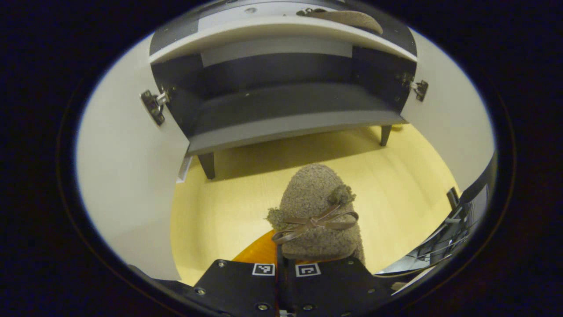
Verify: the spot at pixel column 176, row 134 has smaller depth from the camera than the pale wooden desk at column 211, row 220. yes
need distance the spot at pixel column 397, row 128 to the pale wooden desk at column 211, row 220 They're about 60.5cm apart.
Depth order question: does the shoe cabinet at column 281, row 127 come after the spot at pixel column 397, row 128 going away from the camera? no
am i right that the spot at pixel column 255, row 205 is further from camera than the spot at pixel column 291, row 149 no
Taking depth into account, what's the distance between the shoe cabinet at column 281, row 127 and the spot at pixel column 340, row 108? Roughly 13.0cm.
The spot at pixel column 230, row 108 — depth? About 25.8cm.
